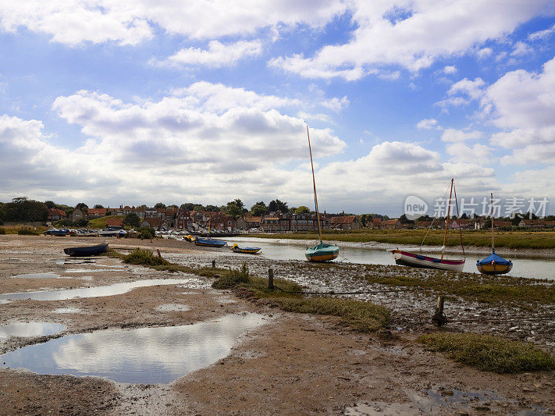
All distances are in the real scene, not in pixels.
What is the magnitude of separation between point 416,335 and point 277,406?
735 centimetres

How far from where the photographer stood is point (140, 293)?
2087cm

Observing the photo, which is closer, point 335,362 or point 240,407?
point 240,407

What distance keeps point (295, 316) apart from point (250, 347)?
15.6 feet

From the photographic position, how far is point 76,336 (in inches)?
495

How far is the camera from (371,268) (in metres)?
38.0

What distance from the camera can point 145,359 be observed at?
1071 centimetres

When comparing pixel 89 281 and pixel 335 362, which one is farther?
pixel 89 281

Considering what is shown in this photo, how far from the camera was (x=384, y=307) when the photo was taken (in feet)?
58.9

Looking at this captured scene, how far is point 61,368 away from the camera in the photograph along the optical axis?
31.9 feet

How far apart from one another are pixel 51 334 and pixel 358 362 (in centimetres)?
969

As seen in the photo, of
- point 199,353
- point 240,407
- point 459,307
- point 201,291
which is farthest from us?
point 201,291

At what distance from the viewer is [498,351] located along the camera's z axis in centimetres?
1068

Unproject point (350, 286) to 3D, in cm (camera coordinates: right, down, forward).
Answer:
(471, 510, 2567)

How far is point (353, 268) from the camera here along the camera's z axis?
37.1 metres

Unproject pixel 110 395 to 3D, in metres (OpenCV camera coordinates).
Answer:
(-3.53, 3.96, 8.25)

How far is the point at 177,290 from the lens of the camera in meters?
22.2

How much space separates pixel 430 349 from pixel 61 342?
11.1 metres

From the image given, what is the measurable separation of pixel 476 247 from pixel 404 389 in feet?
229

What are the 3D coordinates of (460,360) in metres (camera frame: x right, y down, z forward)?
(4.90, 4.10, 10.76)

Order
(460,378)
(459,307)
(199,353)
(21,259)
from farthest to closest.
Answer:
1. (21,259)
2. (459,307)
3. (199,353)
4. (460,378)

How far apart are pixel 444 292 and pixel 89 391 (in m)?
20.2
